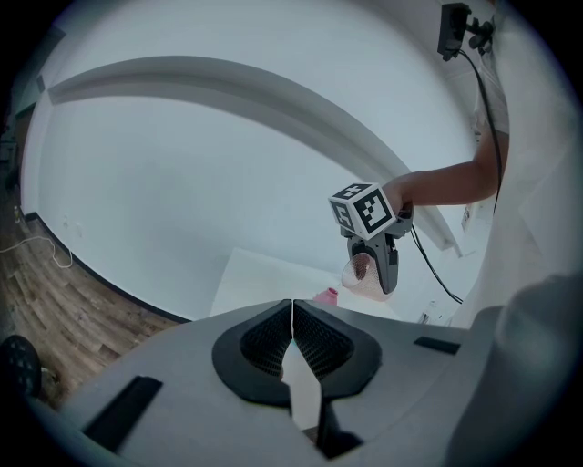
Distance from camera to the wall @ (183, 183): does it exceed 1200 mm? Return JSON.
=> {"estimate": false}
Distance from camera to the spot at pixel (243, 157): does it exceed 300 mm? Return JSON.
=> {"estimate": true}
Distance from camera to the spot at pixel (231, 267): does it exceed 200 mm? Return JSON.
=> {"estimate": true}
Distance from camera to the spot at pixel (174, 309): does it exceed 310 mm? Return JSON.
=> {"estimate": true}
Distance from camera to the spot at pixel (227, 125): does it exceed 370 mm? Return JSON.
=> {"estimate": true}
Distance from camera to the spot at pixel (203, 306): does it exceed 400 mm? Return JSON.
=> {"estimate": true}
